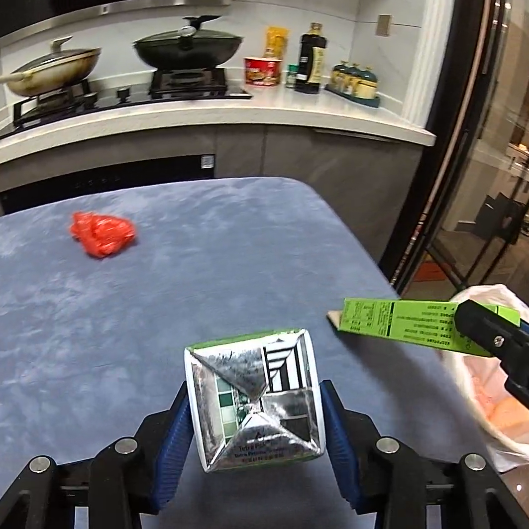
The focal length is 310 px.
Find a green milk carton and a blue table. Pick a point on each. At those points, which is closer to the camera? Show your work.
Green milk carton: pixel (255, 402), depth ≈ 10.0 cm
Blue table: pixel (204, 262), depth ≈ 31.7 cm
Comparison: 10.0 < 31.7
Answer: green milk carton
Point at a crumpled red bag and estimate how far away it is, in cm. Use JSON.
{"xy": [103, 233], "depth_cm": 29.0}
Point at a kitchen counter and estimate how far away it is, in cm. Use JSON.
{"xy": [204, 113], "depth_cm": 56.4}
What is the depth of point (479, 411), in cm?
23.2
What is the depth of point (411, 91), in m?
0.687
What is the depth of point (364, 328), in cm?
22.1
